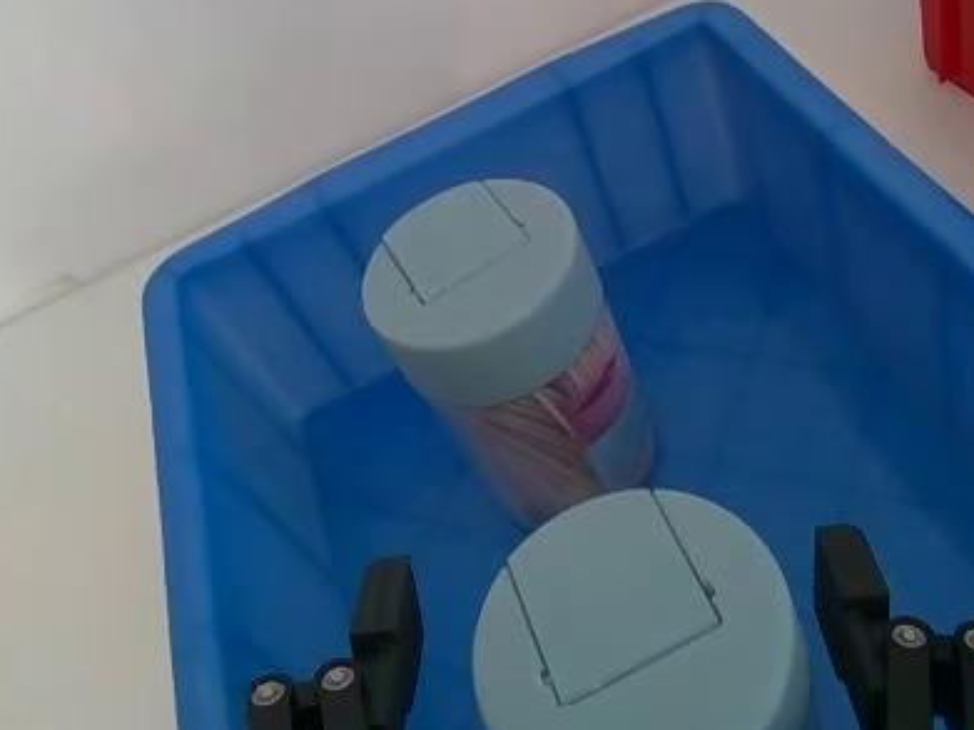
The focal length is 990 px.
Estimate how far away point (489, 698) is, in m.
0.15
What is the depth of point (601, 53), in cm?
27.1
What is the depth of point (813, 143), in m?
0.23
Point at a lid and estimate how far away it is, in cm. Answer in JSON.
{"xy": [479, 290], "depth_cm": 19.8}
